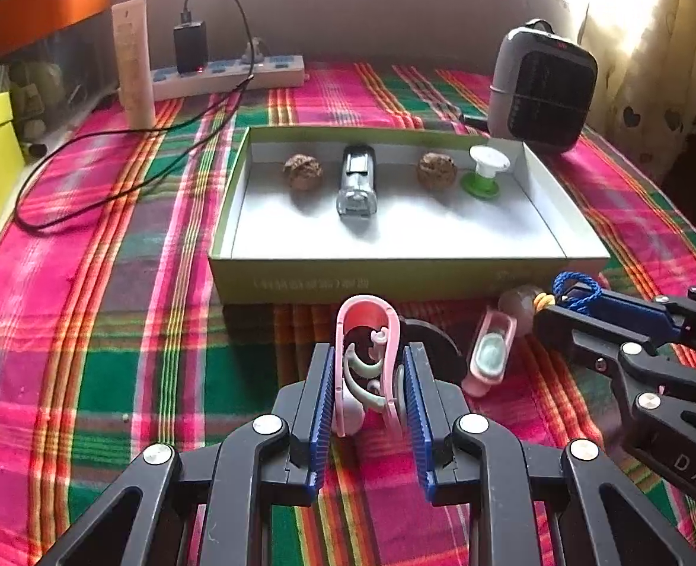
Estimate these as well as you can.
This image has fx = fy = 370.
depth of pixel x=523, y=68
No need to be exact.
0.28 m

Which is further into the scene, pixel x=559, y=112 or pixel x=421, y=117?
Pixel x=421, y=117

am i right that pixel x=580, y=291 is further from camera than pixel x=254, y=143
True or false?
False

